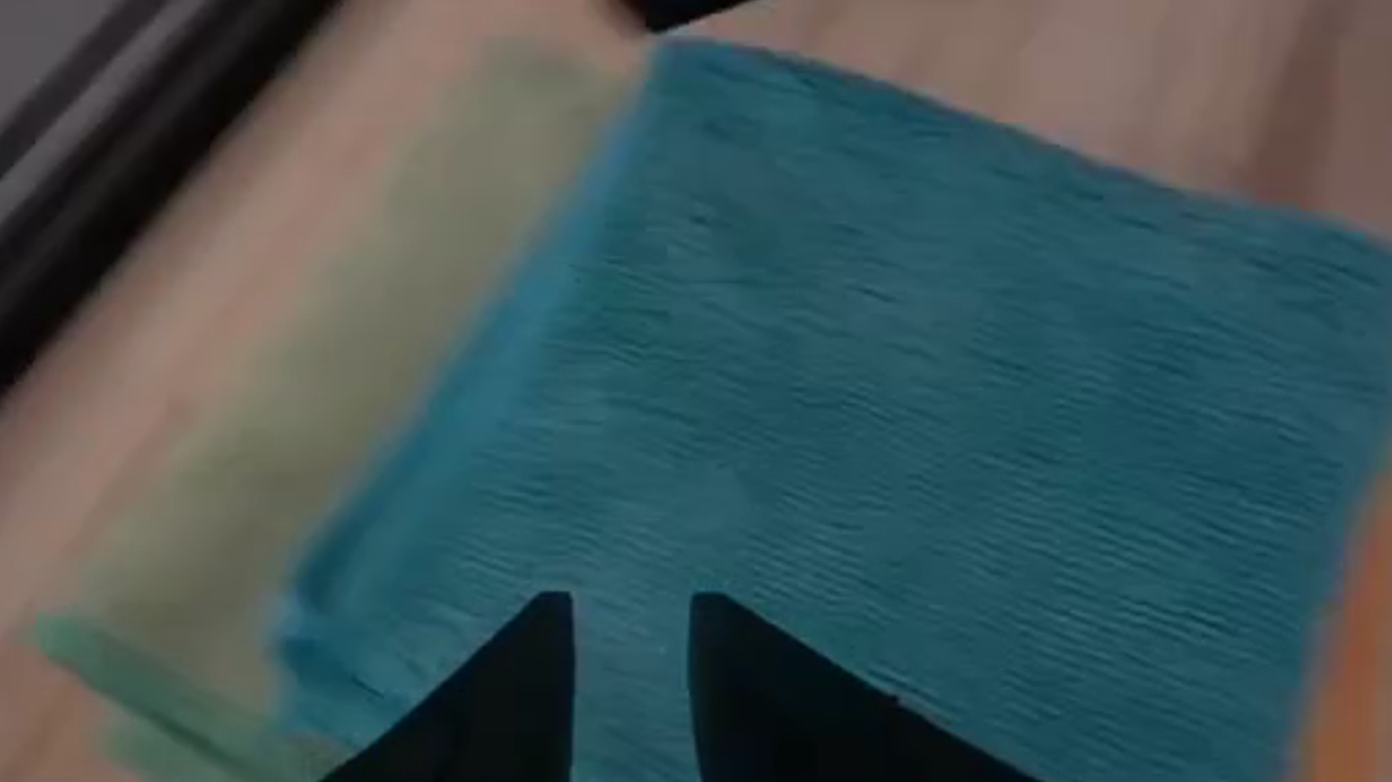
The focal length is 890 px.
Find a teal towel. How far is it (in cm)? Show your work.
Location: (924, 385)
Edge pixels: (437, 393), (1303, 680)
Size in the image = √((1303 − 437)² + (680 − 393)²) = 912 px
True size ≈ 13.8 cm
Depth = focal length × true size ÷ size in the image = 890 × 13.8 ÷ 912 = 13.5 cm
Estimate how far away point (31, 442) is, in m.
0.205
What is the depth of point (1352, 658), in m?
0.178
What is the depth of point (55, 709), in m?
0.183
